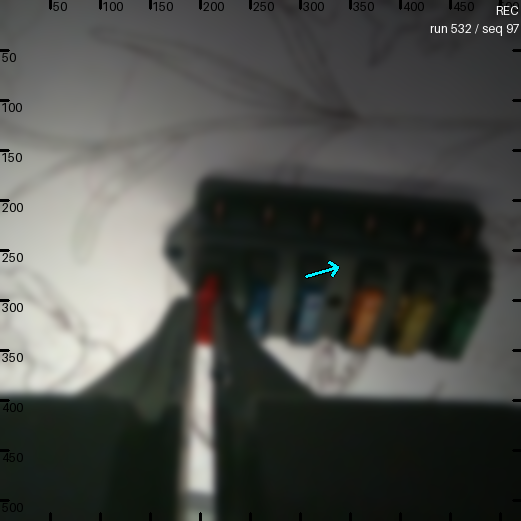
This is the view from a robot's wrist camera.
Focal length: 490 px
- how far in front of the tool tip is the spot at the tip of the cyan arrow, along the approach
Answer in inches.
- 0.4 inches
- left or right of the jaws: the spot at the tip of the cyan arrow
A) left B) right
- B)
